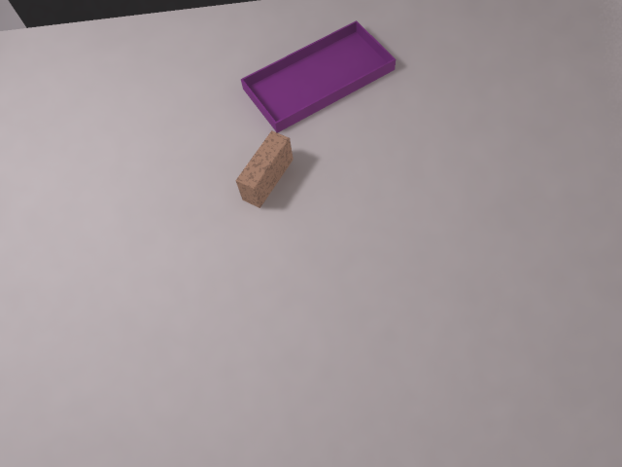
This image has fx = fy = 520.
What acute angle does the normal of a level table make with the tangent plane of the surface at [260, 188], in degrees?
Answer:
1
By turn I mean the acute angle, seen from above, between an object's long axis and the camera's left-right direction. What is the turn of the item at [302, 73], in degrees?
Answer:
32
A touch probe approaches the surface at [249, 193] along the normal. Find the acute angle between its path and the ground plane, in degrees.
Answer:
0
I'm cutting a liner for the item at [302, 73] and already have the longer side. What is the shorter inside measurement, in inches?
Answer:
2.8
